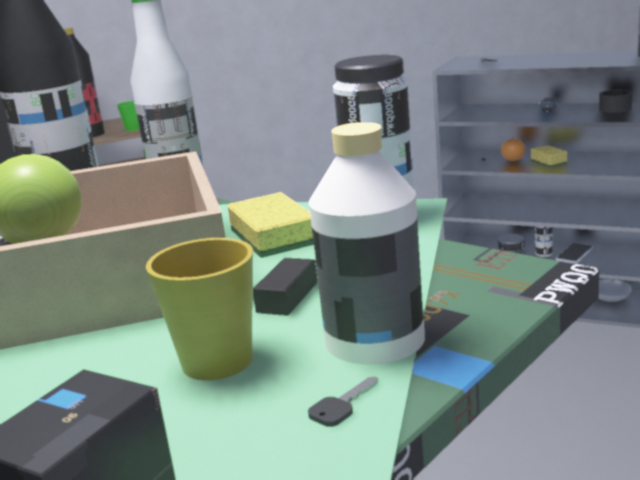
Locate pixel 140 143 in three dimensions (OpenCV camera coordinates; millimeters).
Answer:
(-654, -352, 2889)

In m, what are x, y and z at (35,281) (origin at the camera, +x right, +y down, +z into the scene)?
(-0.205, 0.030, 0.570)

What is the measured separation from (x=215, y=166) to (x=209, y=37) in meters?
0.48

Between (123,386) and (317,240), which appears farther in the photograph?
(317,240)

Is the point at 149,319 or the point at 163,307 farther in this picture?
the point at 149,319

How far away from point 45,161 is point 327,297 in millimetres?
262

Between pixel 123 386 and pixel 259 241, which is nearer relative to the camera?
pixel 123 386

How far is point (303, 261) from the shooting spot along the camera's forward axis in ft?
2.04

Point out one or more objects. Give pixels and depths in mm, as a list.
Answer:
- block (285, 286): 580 mm
- bottle (161, 88): 801 mm

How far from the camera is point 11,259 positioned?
1.840 ft

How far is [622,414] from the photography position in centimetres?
200.4

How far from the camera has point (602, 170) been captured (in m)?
2.32

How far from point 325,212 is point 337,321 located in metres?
0.07

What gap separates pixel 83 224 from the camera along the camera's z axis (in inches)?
29.80

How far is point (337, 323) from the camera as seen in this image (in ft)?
1.66

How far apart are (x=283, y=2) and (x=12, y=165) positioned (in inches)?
96.20

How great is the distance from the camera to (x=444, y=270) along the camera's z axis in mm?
636

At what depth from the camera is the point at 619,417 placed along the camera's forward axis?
1.99 metres
